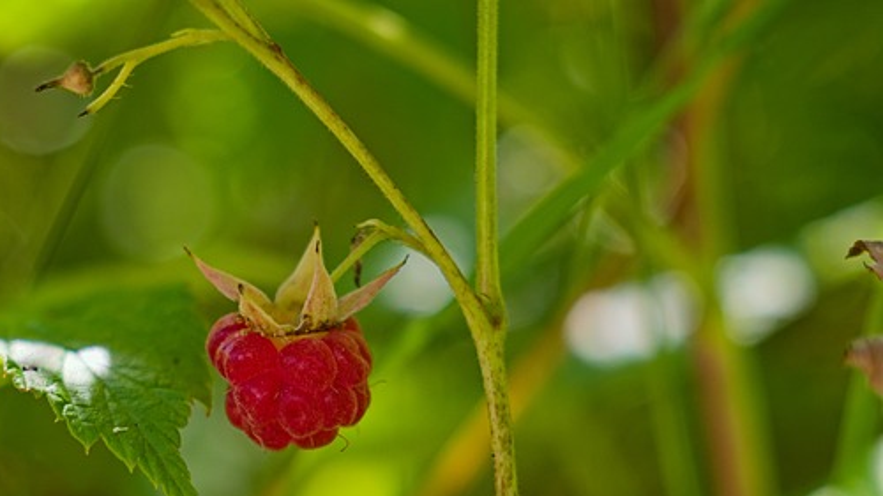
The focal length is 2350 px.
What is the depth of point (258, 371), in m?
0.21
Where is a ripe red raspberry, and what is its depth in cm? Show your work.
Location: (294, 355)
Edges: (294, 443), (315, 230)
Span in the image = sqrt((315 - 294)^2 + (443 - 230)^2) = 214 px
Physical span: about 1.9 cm
Depth = focal length * physical span / span in the image = 2350 * 1.9 / 214 = 20.9 cm
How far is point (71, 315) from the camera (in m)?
0.24
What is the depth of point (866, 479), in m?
0.27
